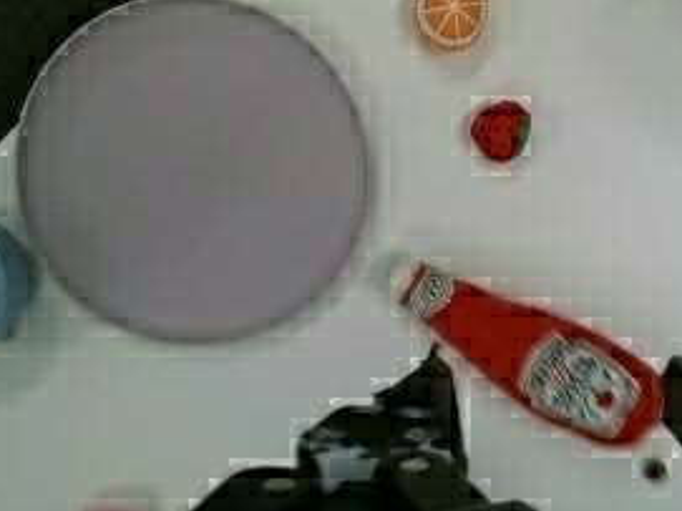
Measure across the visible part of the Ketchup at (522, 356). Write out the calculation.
Actual span ≈ 5.9 cm
Edge pixels: (505, 391), (545, 312)
Span in pixels = sqrt((545 - 505)^2 + (391 - 312)^2) = 89 px
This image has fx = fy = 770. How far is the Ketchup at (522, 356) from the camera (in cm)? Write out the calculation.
Distance = focal length * actual span / span in pixels = 770 * 5.9 / 89 = 51.0 cm
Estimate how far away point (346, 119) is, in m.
0.56
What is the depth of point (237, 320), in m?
0.55
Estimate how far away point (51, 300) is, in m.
0.56
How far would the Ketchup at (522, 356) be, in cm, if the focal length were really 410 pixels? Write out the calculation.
Distance = focal length * actual span / span in pixels = 410 * 5.9 / 89 = 27.2 cm
